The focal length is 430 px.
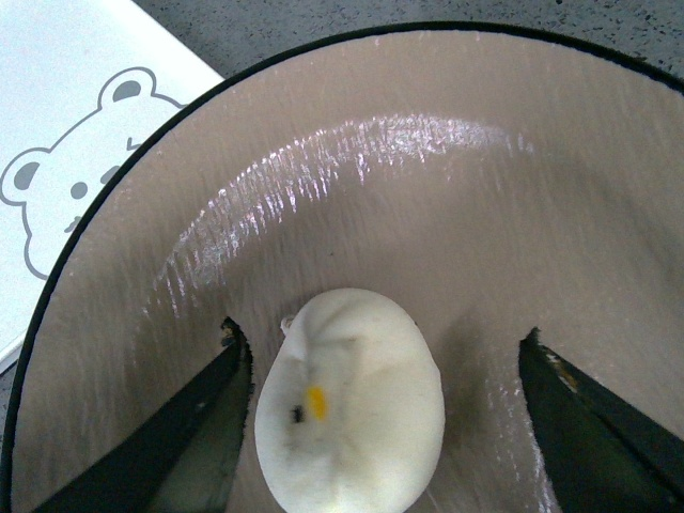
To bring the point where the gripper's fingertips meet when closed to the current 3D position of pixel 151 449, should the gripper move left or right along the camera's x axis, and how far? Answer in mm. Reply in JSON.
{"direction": "left", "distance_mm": 38}

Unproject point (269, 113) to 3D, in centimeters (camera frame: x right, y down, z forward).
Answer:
(-2.5, -5.1, 14.7)

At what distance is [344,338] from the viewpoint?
104mm

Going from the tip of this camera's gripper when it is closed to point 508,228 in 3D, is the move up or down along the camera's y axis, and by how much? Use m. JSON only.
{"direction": "up", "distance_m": 0.032}

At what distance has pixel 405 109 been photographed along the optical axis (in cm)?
14.3

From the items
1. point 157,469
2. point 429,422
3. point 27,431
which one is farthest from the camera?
point 27,431

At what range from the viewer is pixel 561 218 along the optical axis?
126 millimetres

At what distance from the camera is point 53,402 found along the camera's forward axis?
0.407 feet

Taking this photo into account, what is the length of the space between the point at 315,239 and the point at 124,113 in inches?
6.01

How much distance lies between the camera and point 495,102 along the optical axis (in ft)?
0.44

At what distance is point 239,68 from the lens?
22.3 cm

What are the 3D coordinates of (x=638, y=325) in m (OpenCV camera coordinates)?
(0.078, 0.017, 0.112)

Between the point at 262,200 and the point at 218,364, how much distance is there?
79 mm

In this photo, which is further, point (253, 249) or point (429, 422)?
point (253, 249)

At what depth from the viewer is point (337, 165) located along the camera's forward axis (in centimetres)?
14.9

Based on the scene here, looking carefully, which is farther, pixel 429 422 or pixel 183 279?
pixel 183 279

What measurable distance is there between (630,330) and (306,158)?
0.364ft

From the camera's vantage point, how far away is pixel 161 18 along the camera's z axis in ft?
0.83

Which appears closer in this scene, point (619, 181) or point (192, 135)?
point (619, 181)

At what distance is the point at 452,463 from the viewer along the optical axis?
0.11 m

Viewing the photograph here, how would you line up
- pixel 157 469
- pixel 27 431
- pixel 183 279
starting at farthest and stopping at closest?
pixel 183 279 > pixel 27 431 > pixel 157 469

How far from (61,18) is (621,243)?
340 millimetres

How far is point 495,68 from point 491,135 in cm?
2.0

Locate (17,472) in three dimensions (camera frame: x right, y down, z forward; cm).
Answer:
(-8.8, 5.7, 11.5)

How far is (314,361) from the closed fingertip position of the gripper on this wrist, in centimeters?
1.5

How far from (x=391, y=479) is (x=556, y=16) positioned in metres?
0.20

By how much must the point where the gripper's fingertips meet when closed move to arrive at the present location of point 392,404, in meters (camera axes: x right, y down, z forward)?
(0.003, 0.011, -0.005)
